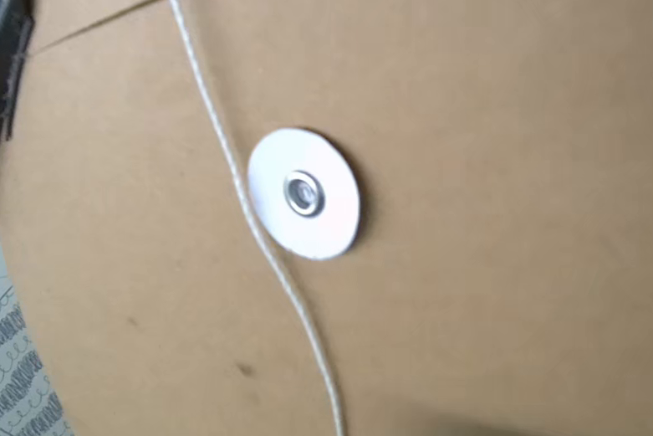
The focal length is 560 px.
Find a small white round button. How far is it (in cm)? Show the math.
Position in the image: (300, 177)
Edges: (280, 130), (328, 258)
Apparent size = √((328 − 280)² + (258 − 130)²) = 137 px
Actual size ≈ 2.2 cm
Distance = focal length × actual size / apparent size = 560 × 2.2 / 137 = 9.0 cm
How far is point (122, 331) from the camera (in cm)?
15.3
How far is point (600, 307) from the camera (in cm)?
7.2
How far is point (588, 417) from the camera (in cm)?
8.0
